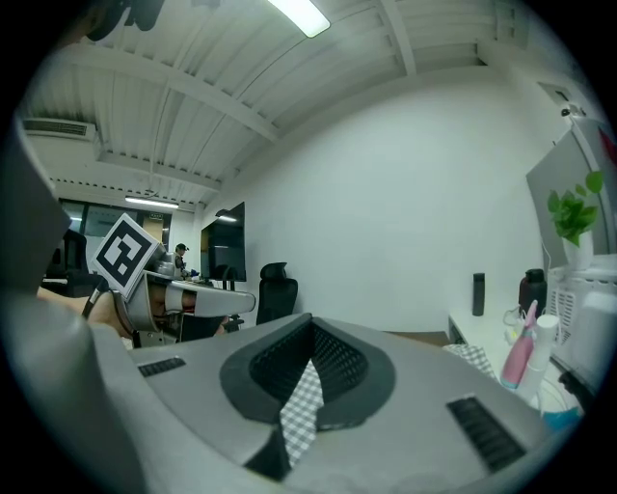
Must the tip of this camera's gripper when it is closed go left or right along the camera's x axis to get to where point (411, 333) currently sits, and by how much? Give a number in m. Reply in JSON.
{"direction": "right", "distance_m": 0.499}

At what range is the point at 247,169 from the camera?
202.7 cm

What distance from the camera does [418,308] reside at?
702 millimetres

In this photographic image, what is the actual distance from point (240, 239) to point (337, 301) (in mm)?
944

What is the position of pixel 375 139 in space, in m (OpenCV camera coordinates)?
(0.502, -0.818, 0.904)

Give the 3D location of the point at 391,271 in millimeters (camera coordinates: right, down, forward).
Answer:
(510, 159, 823)

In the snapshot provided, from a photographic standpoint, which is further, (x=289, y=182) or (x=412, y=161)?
(x=289, y=182)

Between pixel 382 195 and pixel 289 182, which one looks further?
pixel 289 182

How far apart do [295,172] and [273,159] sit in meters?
0.521

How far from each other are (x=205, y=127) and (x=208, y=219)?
84.20 inches

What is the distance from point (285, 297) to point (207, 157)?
251.6cm

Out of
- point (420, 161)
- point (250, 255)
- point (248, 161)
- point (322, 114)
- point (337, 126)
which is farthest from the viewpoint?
point (248, 161)

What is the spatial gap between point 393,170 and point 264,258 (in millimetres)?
1452

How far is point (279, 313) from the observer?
1107 millimetres

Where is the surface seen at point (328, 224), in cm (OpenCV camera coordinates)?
(14.3, -17.1, 111.7)

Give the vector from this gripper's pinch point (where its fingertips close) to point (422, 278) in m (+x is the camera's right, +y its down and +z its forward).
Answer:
(0.666, 0.136, 0.603)

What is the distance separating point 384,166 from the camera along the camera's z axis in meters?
0.873

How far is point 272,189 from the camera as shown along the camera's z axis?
1.574 metres

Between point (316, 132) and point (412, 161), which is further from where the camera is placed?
point (316, 132)

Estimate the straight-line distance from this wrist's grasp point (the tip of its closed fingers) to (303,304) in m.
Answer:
1.195

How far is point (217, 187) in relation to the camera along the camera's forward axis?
2586 millimetres

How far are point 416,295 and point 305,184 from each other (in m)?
1.240

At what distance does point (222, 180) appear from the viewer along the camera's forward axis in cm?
258.6

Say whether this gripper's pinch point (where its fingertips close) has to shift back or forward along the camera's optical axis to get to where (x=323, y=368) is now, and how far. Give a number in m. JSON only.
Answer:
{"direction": "back", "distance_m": 0.022}

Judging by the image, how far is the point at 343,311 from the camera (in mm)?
987

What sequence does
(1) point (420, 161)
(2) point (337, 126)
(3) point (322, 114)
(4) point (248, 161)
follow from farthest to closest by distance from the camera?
(4) point (248, 161)
(3) point (322, 114)
(2) point (337, 126)
(1) point (420, 161)

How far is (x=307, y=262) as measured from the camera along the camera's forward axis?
3.987ft
